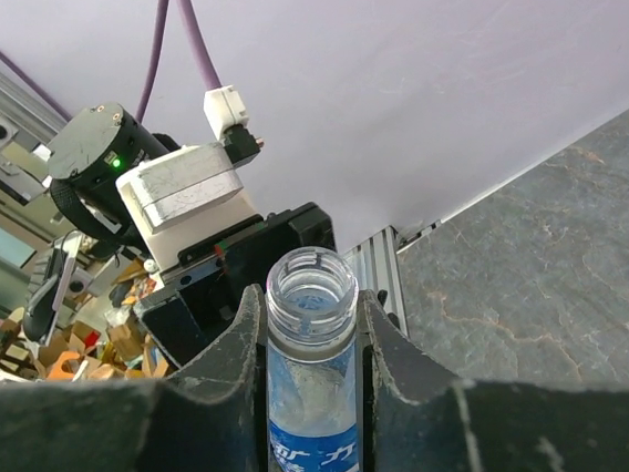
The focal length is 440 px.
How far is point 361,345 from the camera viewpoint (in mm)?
103

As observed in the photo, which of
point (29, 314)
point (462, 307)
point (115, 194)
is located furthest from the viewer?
point (29, 314)

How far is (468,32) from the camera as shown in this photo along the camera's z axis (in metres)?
0.605

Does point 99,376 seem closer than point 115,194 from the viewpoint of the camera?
No

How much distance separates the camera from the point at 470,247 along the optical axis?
63.5 centimetres

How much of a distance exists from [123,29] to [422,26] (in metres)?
0.421

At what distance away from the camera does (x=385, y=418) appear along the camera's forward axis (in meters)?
0.070

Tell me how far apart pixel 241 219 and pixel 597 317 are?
398 millimetres

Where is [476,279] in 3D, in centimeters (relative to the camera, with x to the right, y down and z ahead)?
(22.2, 6.0, 58.6)

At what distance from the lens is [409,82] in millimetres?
650

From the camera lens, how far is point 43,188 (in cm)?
68.5

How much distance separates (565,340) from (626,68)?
0.438 m

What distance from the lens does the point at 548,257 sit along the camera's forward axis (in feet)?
1.730

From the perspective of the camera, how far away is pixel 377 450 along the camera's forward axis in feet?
0.268

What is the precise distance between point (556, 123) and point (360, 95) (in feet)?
1.033

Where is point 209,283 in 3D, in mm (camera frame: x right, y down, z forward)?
(-56, 25, 234)

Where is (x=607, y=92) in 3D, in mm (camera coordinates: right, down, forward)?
(442, -216, 644)

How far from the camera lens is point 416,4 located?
587mm

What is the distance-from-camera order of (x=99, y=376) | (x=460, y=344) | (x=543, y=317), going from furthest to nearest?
1. (x=99, y=376)
2. (x=460, y=344)
3. (x=543, y=317)

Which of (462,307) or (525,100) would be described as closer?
(462,307)

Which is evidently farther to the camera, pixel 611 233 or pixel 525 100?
pixel 525 100

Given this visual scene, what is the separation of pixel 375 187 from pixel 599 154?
33.7 cm

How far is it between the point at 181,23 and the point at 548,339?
62.1 cm
